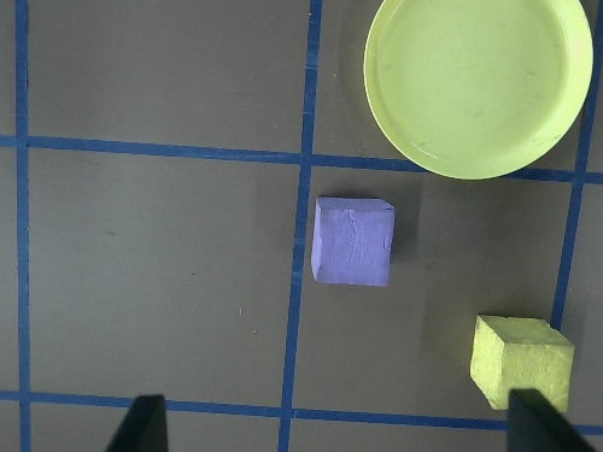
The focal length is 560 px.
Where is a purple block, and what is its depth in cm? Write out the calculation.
Position in the image: (353, 227)
Opposite edges: (314, 238), (391, 243)
Apparent size = √((391 - 314)² + (243 - 238)²) = 77 px
True size ≈ 6.0 cm
Depth = focal length × true size / apparent size = 560 × 6.0 / 77 = 43.6 cm
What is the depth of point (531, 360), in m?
0.447
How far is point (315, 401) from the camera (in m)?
0.518
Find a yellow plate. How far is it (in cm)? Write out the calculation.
Position in the image: (479, 57)
Opposite edges: (364, 61), (591, 61)
Apparent size = 591 - 364 = 227 px
True size ≈ 18.3 cm
Depth = focal length × true size / apparent size = 560 × 18.3 / 227 = 45.1 cm
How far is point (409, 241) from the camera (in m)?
0.491
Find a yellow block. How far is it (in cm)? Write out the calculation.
Position in the image: (520, 353)
Opposite edges: (472, 361), (570, 367)
Apparent size = √((570 - 472)² + (367 - 361)²) = 98 px
True size ≈ 8.1 cm
Depth = focal length × true size / apparent size = 560 × 8.1 / 98 = 46.3 cm
